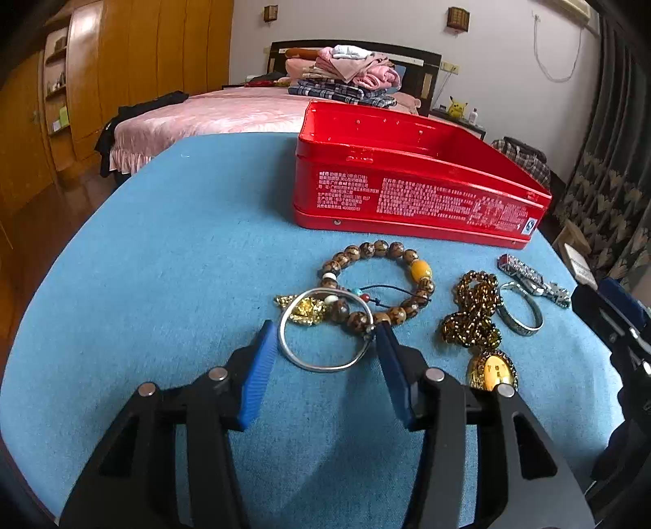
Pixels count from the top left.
Which would the camera see as farther away: pixel (481,377) or pixel (271,214)?
[a] pixel (271,214)
[b] pixel (481,377)
[a]
In this picture, how far from the camera is pixel (180,145)?
[a] 64.0 cm
[b] 33.6 cm
[c] 9.3 cm
[d] 17.6 cm
[b]
Pixel (317,309): more than 22 cm from the lens or not?
[a] Yes
[b] No
[b]
